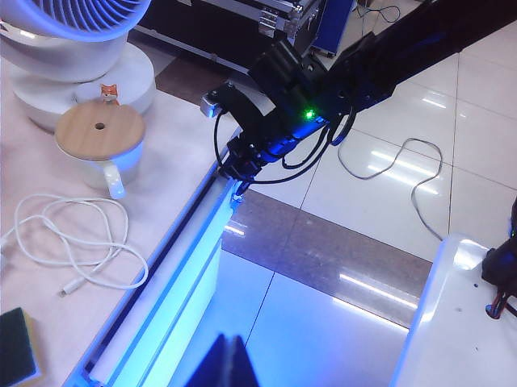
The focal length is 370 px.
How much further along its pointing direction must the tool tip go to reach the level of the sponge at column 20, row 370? 14.8 centimeters
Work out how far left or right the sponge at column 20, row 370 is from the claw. 21.6 centimeters left
